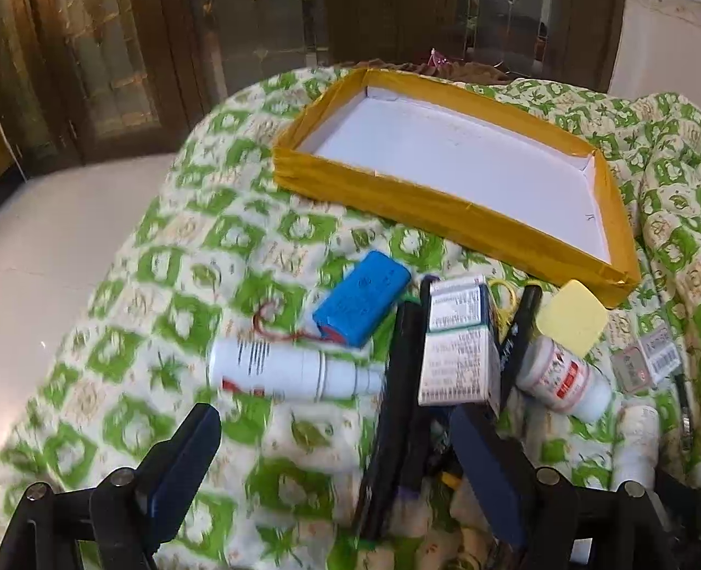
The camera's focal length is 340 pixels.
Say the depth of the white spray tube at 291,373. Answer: ~16.4 cm
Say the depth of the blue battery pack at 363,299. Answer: ~20.7 cm
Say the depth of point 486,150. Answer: ~33.4 cm
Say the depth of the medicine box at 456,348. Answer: ~15.8 cm
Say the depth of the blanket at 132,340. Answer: ~18.4 cm
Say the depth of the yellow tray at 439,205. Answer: ~22.7 cm
